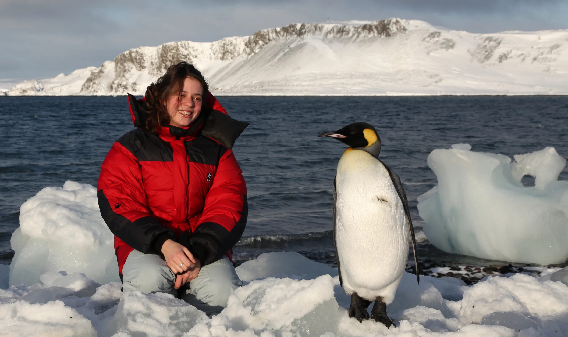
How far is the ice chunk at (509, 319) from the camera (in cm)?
239.8
